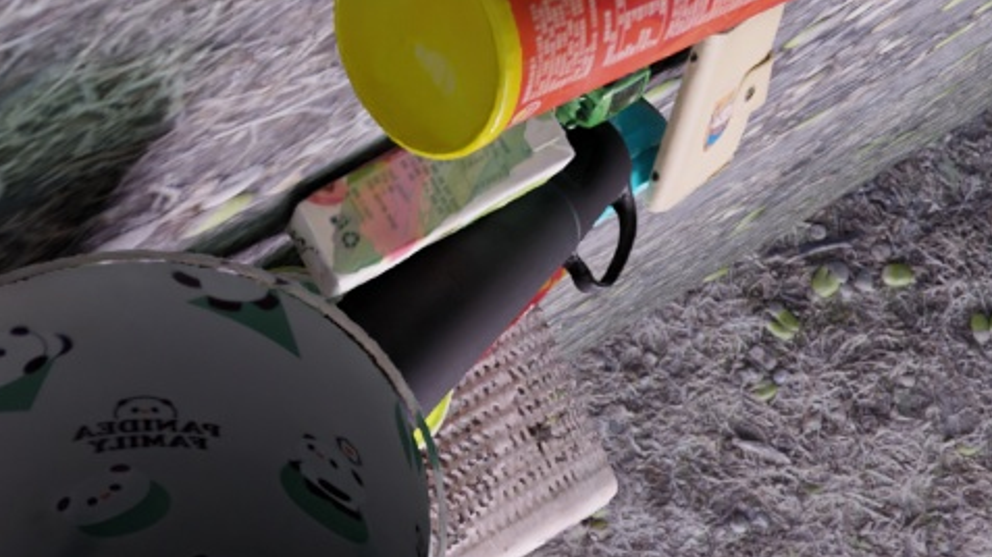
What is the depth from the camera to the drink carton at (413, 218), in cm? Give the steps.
Opposite edges: (302, 260), (555, 119)
Actual span across the line of sight ≈ 12.9 cm
Span in the image = sqrt((555 - 302)^2 + (260 - 119)^2) = 290 px
Focal length ≈ 1910 px
Distance from the camera = focal length * actual span / span in the image = 1910 * 12.9 / 290 = 85.0 cm
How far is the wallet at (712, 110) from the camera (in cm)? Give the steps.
Opposite edges: (779, 7), (645, 209)
Actual span across the line of sight ≈ 13.0 cm
Span in the image = sqrt((779 - 645)^2 + (209 - 7)^2) = 242 px
Distance from the camera = focal length * actual span / span in the image = 1910 * 13.0 / 242 = 102.6 cm
